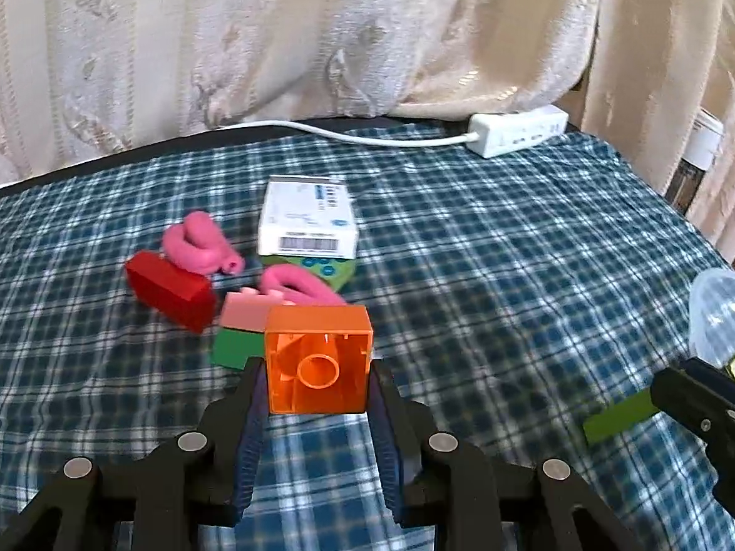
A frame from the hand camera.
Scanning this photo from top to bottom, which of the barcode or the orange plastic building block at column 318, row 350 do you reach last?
the orange plastic building block
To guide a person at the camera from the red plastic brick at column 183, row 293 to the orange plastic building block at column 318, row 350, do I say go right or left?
right
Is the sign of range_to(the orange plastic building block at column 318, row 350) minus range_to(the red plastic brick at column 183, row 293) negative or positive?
negative
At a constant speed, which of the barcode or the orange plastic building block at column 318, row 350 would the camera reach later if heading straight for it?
the barcode
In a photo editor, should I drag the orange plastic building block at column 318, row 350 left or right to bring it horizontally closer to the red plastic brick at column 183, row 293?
left
